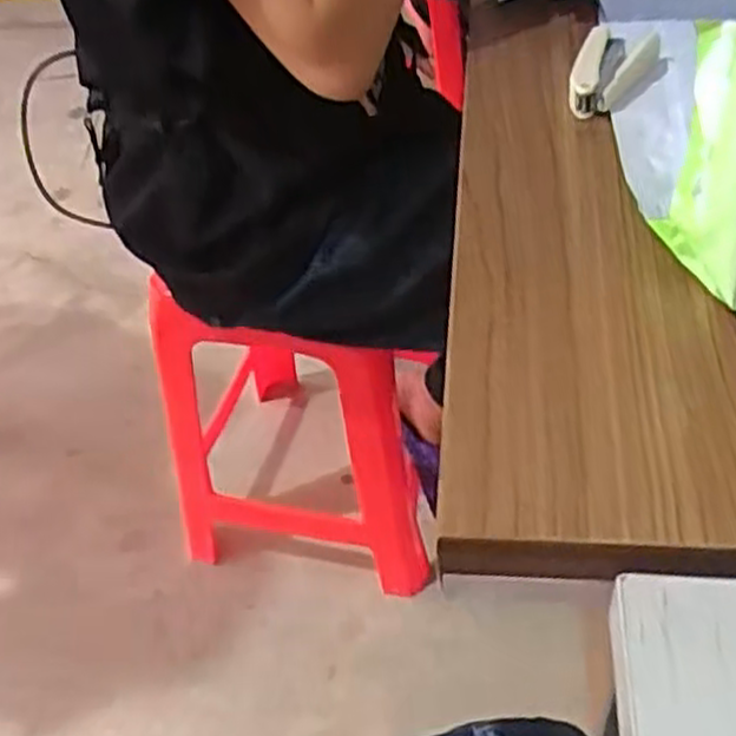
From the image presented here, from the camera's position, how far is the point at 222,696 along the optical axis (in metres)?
1.06

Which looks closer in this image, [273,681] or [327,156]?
[327,156]

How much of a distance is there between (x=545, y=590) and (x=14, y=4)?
2.68 meters

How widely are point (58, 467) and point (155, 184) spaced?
28.57 inches

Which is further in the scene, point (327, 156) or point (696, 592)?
point (327, 156)

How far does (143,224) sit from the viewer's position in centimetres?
81.5

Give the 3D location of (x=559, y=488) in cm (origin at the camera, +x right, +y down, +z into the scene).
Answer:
(7.4, 4.7, 34.5)

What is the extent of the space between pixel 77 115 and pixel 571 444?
1943 millimetres

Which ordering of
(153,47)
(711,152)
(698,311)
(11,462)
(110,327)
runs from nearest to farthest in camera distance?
(711,152), (698,311), (153,47), (11,462), (110,327)

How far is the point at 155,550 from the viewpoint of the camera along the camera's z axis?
4.088ft

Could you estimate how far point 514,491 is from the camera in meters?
0.34

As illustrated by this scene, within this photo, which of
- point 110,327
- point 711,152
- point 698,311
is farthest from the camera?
point 110,327

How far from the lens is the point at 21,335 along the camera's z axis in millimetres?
1676

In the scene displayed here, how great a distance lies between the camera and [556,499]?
13.47 inches

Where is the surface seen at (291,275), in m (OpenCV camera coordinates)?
(-0.066, -0.081, 0.785)

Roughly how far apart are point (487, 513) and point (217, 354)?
110.9cm

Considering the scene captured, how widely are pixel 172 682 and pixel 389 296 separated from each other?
0.59 meters

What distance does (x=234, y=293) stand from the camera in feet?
2.67

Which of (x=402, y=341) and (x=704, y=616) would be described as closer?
(x=704, y=616)

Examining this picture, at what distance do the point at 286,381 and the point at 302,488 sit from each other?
0.21 metres

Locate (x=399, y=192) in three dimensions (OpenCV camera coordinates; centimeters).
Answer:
(2.5, -14.2, 71.8)

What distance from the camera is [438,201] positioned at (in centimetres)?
70.4

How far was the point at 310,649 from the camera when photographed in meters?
1.09
